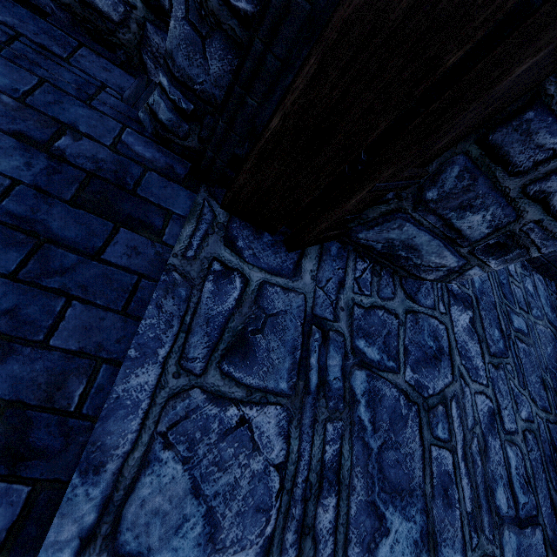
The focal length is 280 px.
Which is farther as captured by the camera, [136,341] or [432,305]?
[432,305]

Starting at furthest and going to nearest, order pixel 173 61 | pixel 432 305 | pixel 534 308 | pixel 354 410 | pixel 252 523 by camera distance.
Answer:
pixel 534 308 > pixel 432 305 > pixel 354 410 > pixel 173 61 > pixel 252 523

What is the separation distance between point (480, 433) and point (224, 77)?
9.12ft

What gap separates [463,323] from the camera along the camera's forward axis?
250 centimetres

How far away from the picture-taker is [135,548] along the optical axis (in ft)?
2.97

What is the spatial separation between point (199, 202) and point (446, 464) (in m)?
2.20

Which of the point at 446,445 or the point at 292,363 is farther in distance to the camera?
the point at 446,445

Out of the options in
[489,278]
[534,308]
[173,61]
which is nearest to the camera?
[173,61]

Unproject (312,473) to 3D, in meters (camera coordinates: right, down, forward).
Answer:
(0.16, 0.91, 1.30)

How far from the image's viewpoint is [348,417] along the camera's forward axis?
1511 mm

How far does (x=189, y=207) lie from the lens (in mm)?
1476

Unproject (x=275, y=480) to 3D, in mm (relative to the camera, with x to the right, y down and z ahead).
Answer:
(-13, 872, 1200)

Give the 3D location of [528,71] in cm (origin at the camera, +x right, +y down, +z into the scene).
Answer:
(72, -60, 80)

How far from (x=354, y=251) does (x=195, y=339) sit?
52.1 inches

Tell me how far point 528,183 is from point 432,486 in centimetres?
174

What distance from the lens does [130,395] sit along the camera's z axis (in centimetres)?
104

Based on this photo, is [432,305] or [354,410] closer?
[354,410]

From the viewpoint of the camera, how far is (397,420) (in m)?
1.68

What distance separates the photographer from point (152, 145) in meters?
1.50

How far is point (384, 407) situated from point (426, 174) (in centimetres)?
132

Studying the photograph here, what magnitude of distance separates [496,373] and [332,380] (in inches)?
75.4

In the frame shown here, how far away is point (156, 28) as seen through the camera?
1429 mm

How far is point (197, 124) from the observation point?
1384 millimetres
